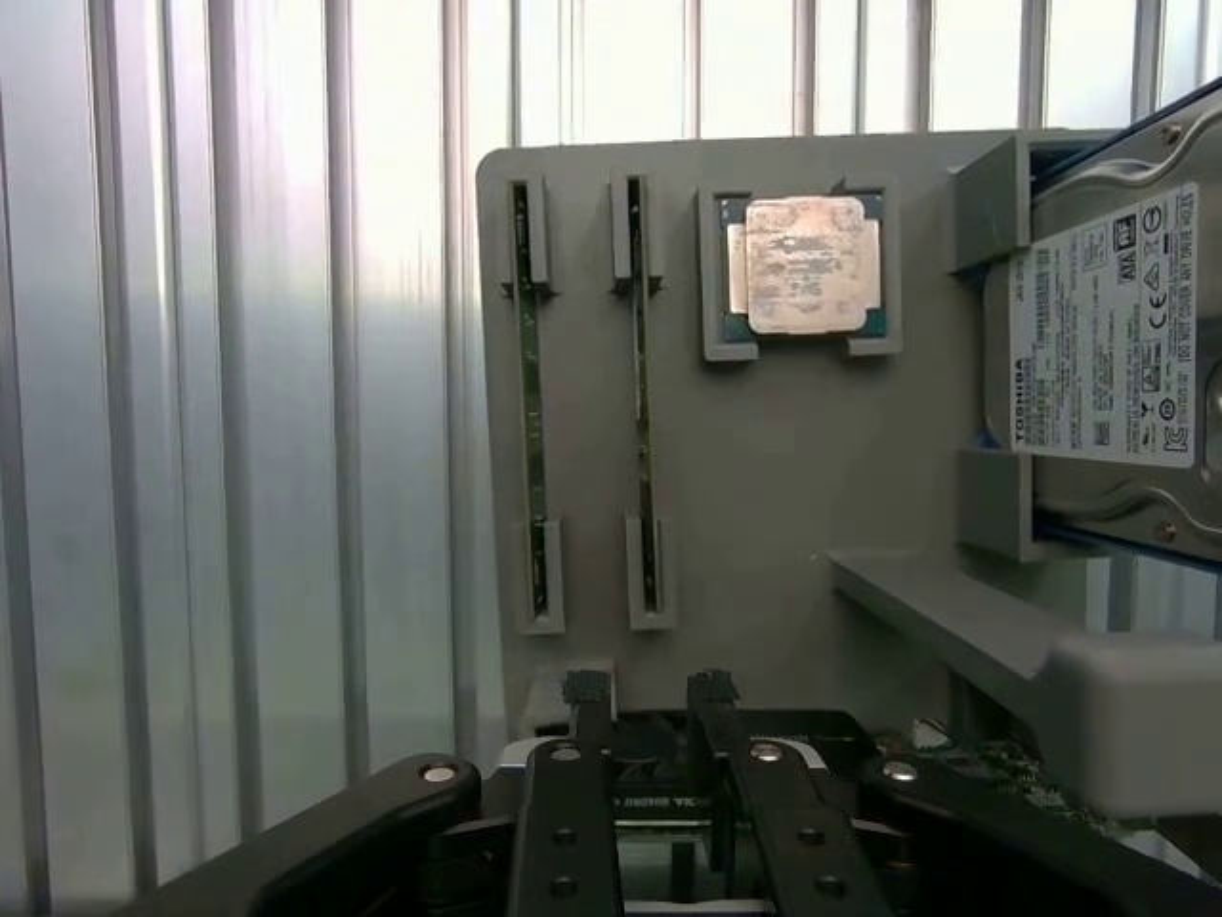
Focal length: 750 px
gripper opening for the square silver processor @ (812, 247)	4.3 cm
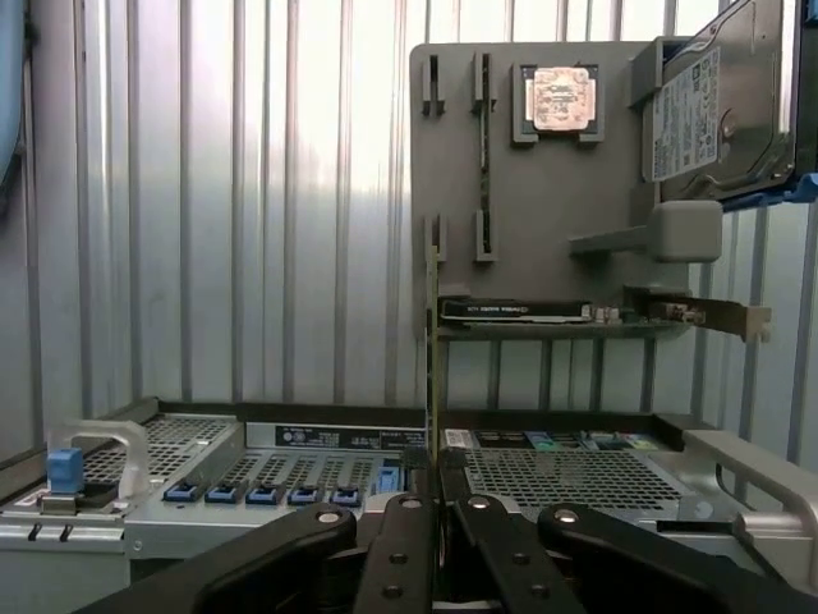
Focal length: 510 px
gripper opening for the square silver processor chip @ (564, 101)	4.4 cm
